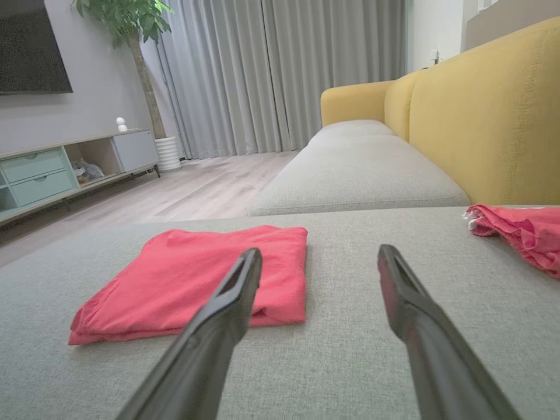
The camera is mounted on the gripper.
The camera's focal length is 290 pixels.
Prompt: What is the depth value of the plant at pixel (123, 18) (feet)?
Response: About 9.8 feet

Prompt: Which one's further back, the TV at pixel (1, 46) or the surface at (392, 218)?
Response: The TV at pixel (1, 46)

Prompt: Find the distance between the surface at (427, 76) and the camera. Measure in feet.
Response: About 3.9 feet

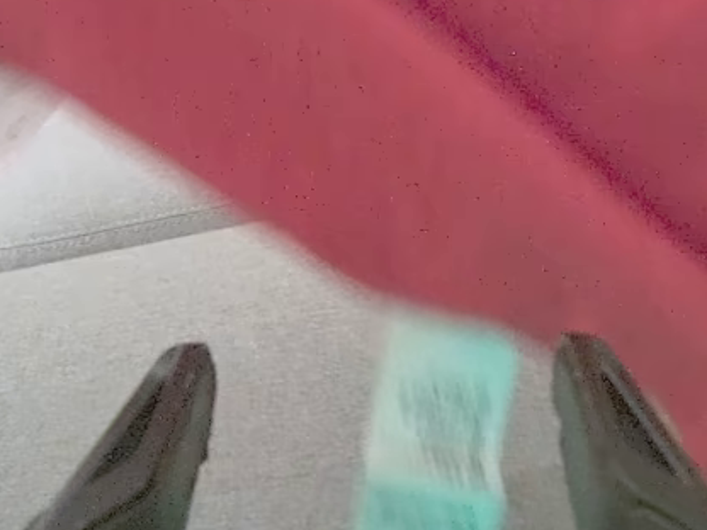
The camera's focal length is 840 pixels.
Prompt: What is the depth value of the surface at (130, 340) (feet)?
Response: About 1.2 feet

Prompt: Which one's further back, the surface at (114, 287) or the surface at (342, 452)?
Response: The surface at (114, 287)

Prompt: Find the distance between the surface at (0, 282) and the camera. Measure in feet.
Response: About 1.5 feet

